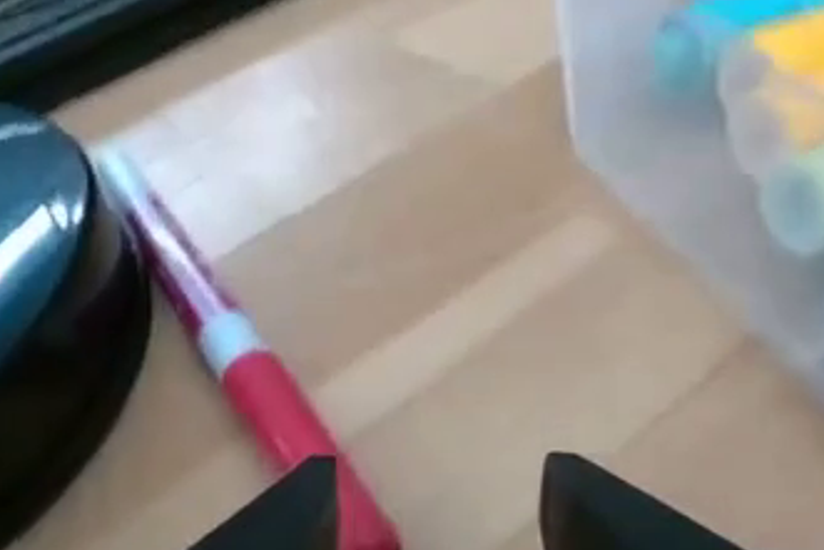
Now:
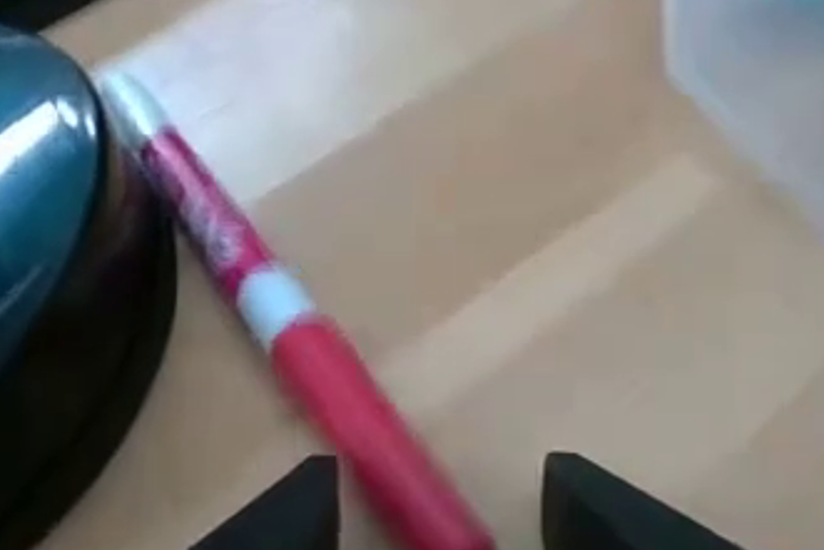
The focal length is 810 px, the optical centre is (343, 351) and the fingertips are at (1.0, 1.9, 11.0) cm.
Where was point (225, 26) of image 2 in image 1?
[205, 111]
